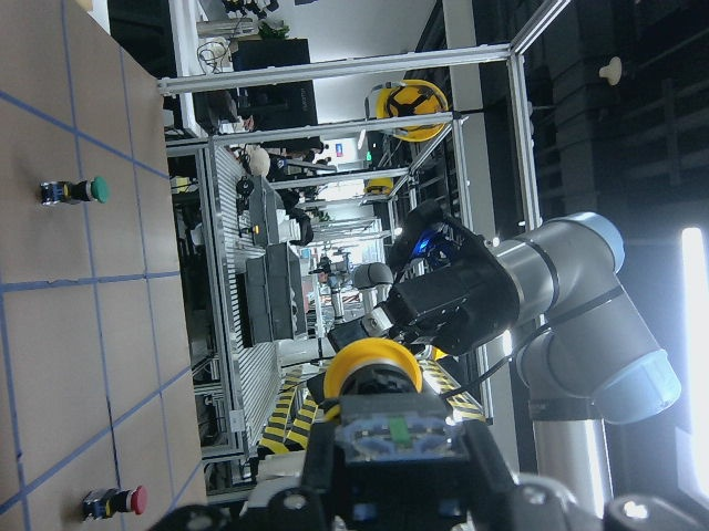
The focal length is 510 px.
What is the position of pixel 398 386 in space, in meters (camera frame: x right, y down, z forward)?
(0.013, 0.042, 0.176)

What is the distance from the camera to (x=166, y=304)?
118.5cm

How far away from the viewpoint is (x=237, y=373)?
188.9 centimetres

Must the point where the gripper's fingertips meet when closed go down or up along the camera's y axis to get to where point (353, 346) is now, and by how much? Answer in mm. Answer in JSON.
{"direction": "up", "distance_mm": 27}

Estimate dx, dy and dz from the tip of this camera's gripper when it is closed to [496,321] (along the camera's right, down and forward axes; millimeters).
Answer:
(97, -13, 246)

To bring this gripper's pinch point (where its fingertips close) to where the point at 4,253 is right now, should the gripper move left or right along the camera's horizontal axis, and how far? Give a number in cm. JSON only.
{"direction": "left", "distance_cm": 43.6}

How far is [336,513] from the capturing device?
0.424 feet

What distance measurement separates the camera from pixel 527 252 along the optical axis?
1.465 ft

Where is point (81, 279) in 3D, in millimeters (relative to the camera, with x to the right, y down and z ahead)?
(-431, 23, 793)

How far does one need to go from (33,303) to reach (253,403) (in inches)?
59.71

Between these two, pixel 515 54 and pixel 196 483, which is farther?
pixel 515 54

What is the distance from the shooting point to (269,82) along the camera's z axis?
4.717ft

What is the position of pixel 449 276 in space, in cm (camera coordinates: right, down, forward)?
(6.6, 0.8, 37.4)

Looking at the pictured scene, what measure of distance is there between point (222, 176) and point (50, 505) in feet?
4.920

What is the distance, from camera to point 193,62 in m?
2.023

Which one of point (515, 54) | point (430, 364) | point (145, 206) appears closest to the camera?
point (430, 364)

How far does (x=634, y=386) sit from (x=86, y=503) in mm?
728

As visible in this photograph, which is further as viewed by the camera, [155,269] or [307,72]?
[307,72]

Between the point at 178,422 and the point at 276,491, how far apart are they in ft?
3.871

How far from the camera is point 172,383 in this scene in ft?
3.826

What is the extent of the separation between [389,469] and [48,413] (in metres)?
0.695

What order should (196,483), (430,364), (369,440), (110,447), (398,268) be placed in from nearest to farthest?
(369,440), (430,364), (398,268), (110,447), (196,483)

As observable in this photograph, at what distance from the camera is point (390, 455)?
130mm

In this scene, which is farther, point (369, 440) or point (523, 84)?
point (523, 84)

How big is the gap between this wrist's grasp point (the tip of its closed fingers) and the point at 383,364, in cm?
3.6

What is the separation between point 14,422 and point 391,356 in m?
0.595

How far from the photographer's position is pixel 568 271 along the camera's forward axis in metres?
0.455
